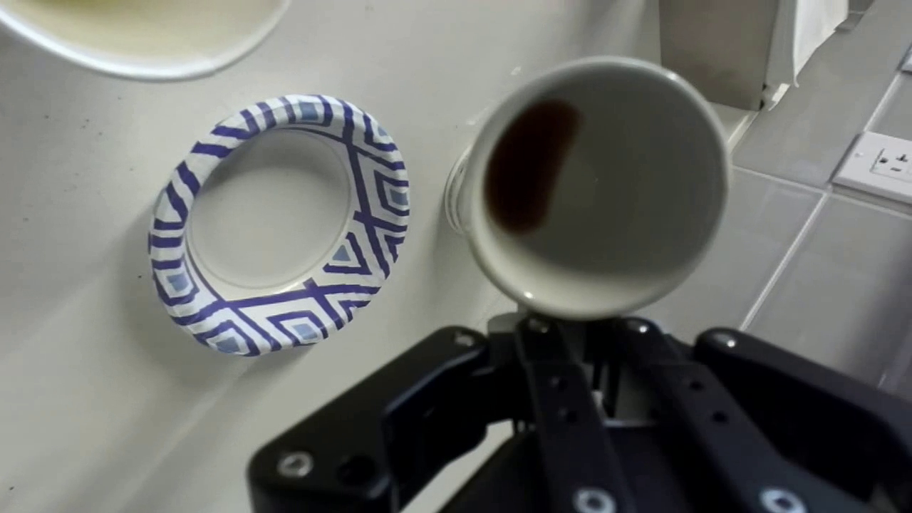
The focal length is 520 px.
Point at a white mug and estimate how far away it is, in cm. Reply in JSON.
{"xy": [587, 184], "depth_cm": 16.0}
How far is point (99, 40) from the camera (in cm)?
14.0
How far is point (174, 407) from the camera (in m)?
0.313
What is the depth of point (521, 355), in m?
0.118
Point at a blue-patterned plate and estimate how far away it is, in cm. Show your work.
Position in the image: (245, 321)
Opposite edges: (191, 334), (369, 115)
Span in the image = √((369 − 191)² + (334 − 115)²) = 282 px
Real span ≈ 14.5 cm
Distance = focal length × real span ÷ span in the image = 520 × 14.5 ÷ 282 = 26.7 cm
